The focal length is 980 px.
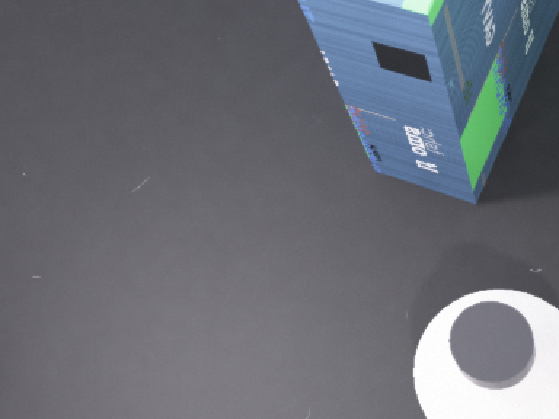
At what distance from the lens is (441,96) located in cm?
44.7

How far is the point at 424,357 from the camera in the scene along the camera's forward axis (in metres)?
0.411

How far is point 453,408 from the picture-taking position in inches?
15.44

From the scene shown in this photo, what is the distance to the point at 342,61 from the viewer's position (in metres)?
0.459

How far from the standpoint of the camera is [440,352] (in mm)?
397

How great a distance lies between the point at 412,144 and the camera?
20.37 inches

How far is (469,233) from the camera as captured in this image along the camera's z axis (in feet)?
1.820

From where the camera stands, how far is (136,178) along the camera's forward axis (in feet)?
2.057
